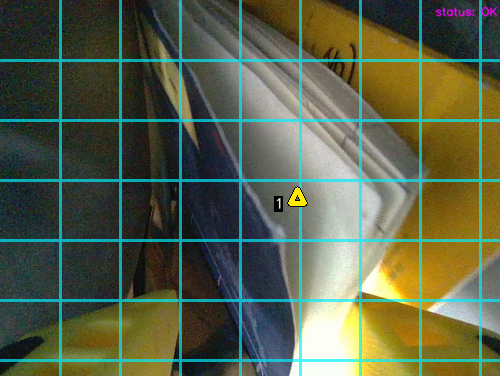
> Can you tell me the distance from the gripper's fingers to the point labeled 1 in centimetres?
3.7
